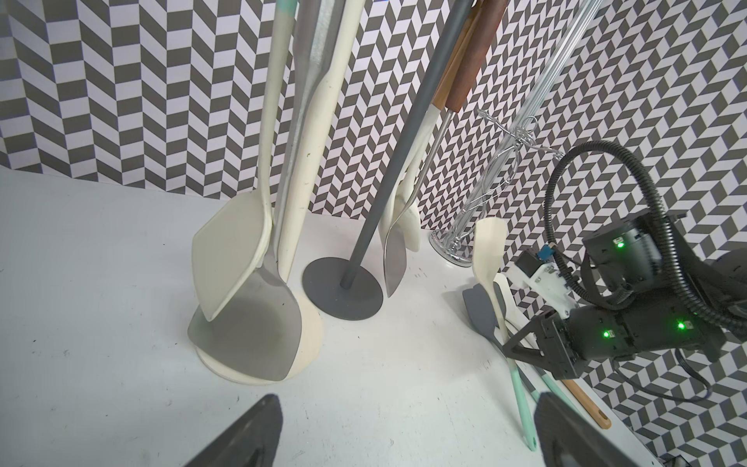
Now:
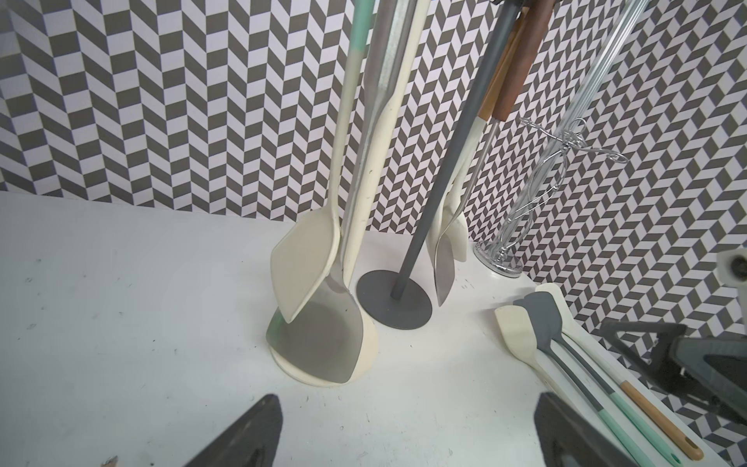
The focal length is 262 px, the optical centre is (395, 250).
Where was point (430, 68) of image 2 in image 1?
[388, 44]
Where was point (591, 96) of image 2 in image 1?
[544, 95]
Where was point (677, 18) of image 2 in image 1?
[620, 30]
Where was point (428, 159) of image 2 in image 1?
[385, 142]
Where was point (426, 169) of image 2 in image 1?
[383, 153]
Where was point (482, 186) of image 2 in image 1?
[440, 175]
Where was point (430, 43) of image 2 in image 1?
[388, 16]
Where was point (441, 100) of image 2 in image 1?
[400, 82]
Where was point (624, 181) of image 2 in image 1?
[567, 180]
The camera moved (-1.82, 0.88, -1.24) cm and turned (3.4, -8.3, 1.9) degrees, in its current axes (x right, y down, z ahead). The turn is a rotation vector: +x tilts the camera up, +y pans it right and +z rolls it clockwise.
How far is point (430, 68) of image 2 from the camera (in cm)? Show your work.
Same point in image 1: (388, 44)
Lens distortion: small, but non-square pixels can throw off triangulation
Depth by eye ≈ 50.0 cm
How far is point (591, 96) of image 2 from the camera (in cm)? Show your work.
Same point in image 1: (544, 95)
Lens distortion: small, but non-square pixels can throw off triangulation
Depth by eye ≈ 68.2 cm
